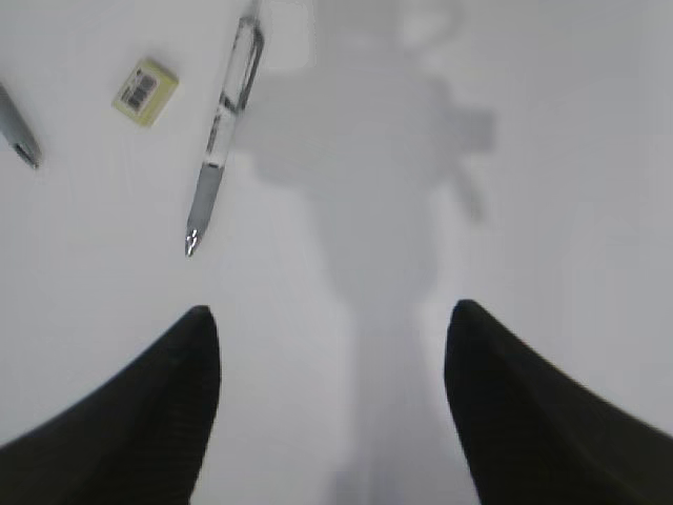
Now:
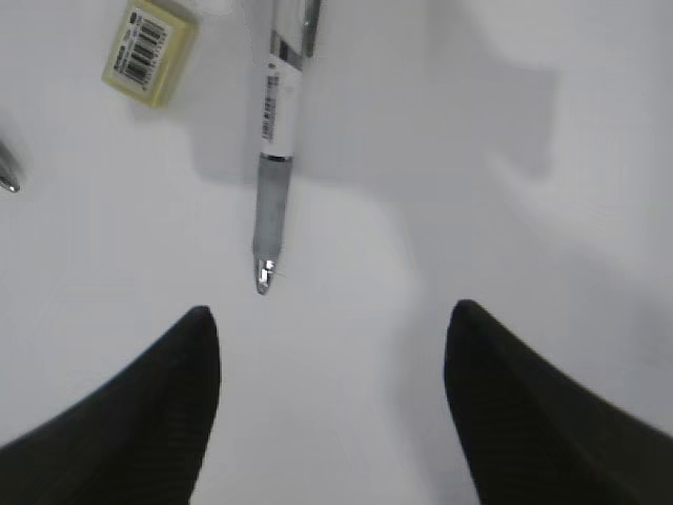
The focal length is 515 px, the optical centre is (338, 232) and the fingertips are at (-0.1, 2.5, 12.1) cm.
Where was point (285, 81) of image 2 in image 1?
[225, 120]
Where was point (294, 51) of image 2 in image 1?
[233, 103]
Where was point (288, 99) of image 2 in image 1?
[225, 130]
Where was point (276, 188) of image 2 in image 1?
[210, 185]
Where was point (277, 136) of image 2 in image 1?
[214, 152]
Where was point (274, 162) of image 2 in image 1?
[212, 168]
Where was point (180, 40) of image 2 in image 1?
[165, 88]
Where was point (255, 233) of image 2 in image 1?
[191, 211]
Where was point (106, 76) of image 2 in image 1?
[114, 103]
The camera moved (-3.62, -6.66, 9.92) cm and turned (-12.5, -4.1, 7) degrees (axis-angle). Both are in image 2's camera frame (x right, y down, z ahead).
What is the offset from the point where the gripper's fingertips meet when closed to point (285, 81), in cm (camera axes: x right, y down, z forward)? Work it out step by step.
Same point in image 1: (225, 120)
Lens distortion: small
Without the rotation = (225, 120) rotated by (12.5, 4.1, -7) degrees = (236, 11)
Shift in y = 11 - 81 = -70 px
Pixels from centre = 11 - 232 = -221 px
Depth = (focal length * move down - pixels from centre * move ahead) / shift = (515 * (-6.66) - (-221) * 9.92) / (-70) = (-3429.9 - (-2192.32)) / (-70) = -1237.58 / (-70) = 17.7 cm
Right of the camera = (x - centre x) * depth / focal length = (285 - 338) * 17.7 / 515 = -1.8 cm
Down from the camera = (y - centre y) * depth / focal length = (81 - 232) * 17.7 / 515 = -5.2 cm
From the fingertips = (right, down, depth) - fingertips = (-1.8, -5.2, 17.7) - (-0.1, 2.5, 12.1) = (-1.7, -7.7, 5.6) cm
Is that point where the fingertips would close? no
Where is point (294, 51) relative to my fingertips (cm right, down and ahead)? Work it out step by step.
Same point in image 1: (233, 103)
Lens distortion: small
Without the rotation = (233, 103) rotated by (12.5, 4.1, -7) degrees = (241, -9)
Shift in y = -9 - 51 = -60 px
Pixels from centre = -9 - 232 = -241 px
Depth = (focal length * move down - pixels from centre * move ahead) / shift = (515 * (-6.66) - (-241) * 9.92) / (-60) = (-3429.9 - (-2390.72)) / (-60) = -1039.18 / (-60) = 17.3 cm
Right of the camera = (x - centre x) * depth / focal length = (294 - 338) * 17.3 / 515 = -1.5 cm
Down from the camera = (y - centre y) * depth / focal length = (51 - 232) * 17.3 / 515 = -6.1 cm
From the fingertips = (right, down, depth) - fingertips = (-1.5, -6.1, 17.3) - (-0.1, 2.5, 12.1) = (-1.4, -8.6, 5.2) cm
Is that point where the fingertips would close? no
